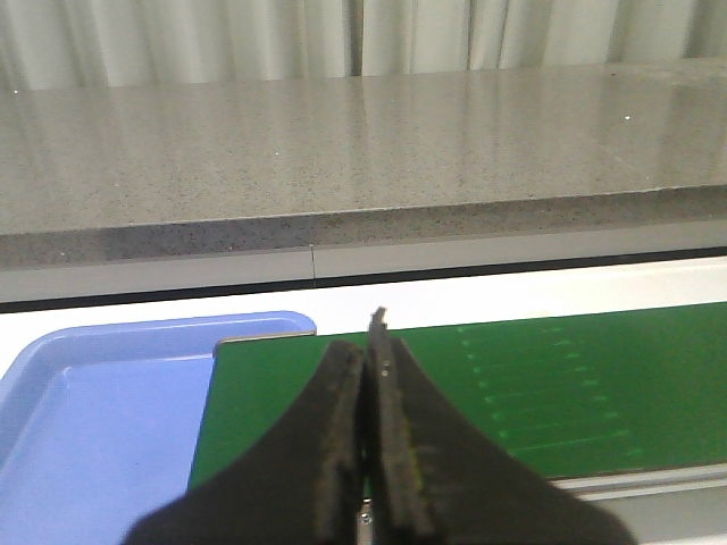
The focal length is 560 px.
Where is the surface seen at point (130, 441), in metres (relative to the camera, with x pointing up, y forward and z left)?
(-0.153, 0.442, 0.185)

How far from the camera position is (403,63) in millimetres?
1183

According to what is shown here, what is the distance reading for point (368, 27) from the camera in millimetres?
1132

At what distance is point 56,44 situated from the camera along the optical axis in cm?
105.8

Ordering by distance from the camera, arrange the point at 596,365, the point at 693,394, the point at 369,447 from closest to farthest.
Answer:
the point at 369,447, the point at 693,394, the point at 596,365

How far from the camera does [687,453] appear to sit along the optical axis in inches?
13.19

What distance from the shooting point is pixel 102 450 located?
0.43m

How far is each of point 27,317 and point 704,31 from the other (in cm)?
138.9

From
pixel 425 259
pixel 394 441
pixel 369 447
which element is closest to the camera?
pixel 394 441

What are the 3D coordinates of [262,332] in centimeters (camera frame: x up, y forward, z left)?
(-8.1, 52.9, 9.7)

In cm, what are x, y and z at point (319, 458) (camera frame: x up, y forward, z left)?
(-2.8, 7.3, 0.6)

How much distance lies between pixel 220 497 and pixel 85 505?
0.40m

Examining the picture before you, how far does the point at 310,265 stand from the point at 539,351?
0.28 meters

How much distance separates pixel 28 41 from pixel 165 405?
0.89 metres

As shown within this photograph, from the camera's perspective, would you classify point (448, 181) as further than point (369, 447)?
Yes

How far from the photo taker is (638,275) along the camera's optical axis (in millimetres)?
631

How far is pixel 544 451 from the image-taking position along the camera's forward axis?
34.1cm

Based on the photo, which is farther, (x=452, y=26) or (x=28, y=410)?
(x=452, y=26)

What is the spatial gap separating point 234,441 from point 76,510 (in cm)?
13.5

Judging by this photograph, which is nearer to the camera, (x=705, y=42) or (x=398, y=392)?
(x=398, y=392)

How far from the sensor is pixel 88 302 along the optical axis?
2.021ft

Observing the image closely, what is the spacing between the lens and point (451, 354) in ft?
1.38
